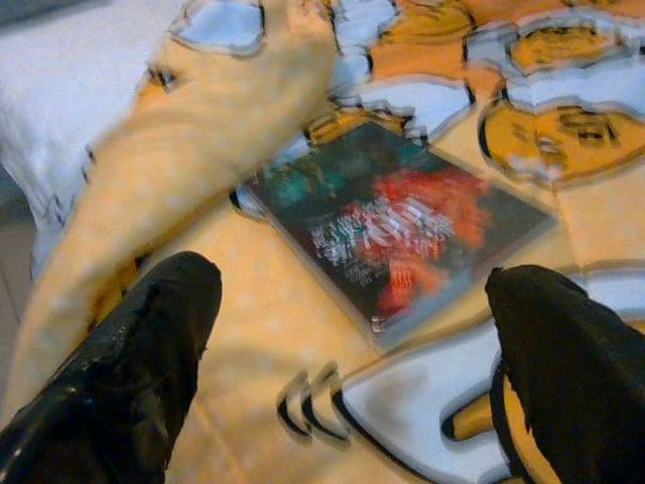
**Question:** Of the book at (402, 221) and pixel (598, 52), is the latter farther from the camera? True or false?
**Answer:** true

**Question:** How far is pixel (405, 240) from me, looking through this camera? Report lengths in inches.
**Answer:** around 10.5 inches

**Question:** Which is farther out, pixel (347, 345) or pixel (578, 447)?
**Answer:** pixel (347, 345)

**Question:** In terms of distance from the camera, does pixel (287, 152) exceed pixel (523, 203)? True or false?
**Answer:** true

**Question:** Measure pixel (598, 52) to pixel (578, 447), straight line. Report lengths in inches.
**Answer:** around 19.5 inches

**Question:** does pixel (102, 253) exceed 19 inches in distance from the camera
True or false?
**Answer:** false

